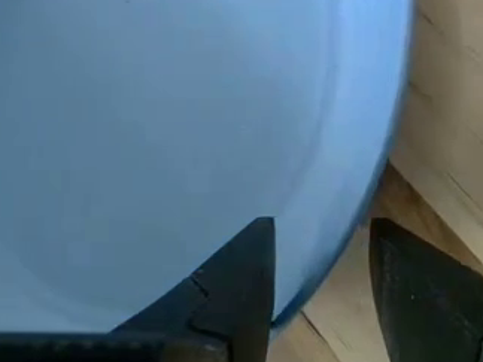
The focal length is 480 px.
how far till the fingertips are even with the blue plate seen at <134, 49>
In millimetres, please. 58 mm
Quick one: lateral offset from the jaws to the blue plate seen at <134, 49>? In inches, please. 2.3 in left
